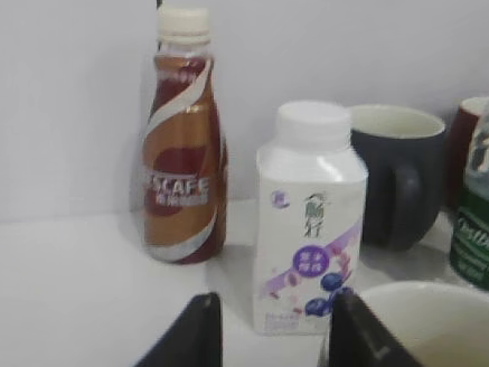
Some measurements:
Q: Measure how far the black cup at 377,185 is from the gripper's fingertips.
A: 261 millimeters
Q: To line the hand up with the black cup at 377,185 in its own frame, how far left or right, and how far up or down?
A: right by 72 millimeters and down by 56 millimeters
